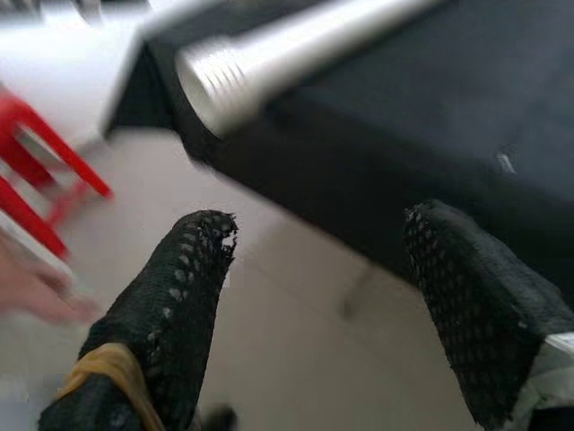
How much distance separates the camera from the point at (342, 109) (m)?
0.262 meters

How much distance separates the camera from the point at (256, 93) (m)?
0.283 meters

How much distance separates the camera from the point at (279, 94) (m)?
0.284 meters

How much distance separates the camera from the point at (134, 365) (m)?
0.057 meters

